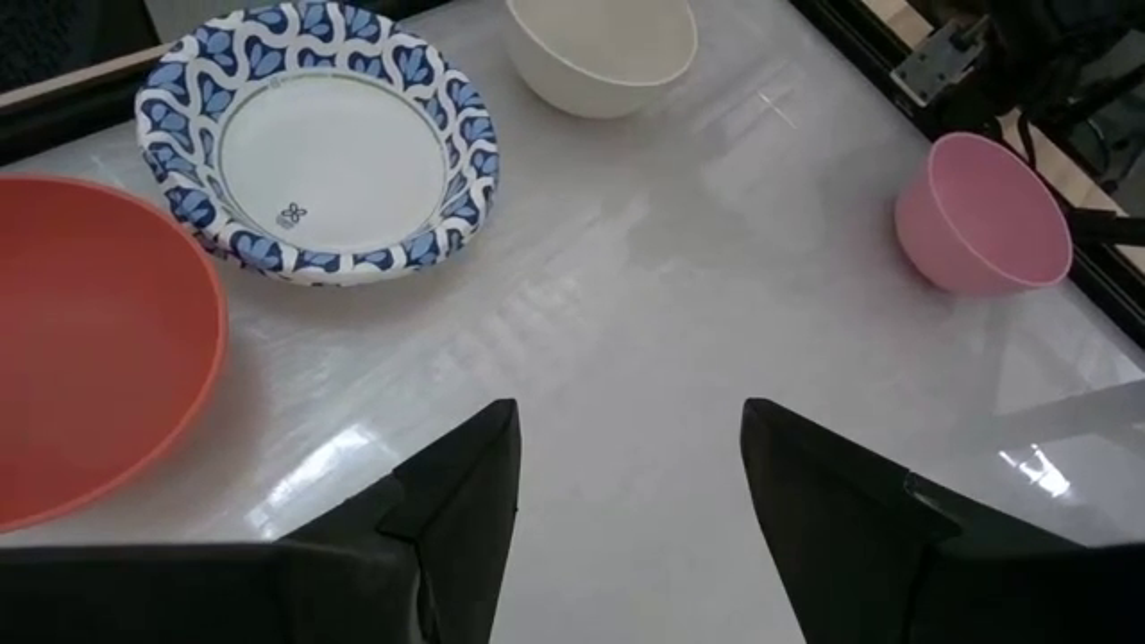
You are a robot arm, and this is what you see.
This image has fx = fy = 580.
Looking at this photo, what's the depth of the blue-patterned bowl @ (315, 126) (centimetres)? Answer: 35.8
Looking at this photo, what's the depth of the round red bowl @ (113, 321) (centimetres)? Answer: 28.7
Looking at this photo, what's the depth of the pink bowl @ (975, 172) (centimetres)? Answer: 53.6
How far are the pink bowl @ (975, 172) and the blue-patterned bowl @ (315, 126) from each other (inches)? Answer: 22.2
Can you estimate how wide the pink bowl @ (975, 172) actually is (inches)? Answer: 5.6
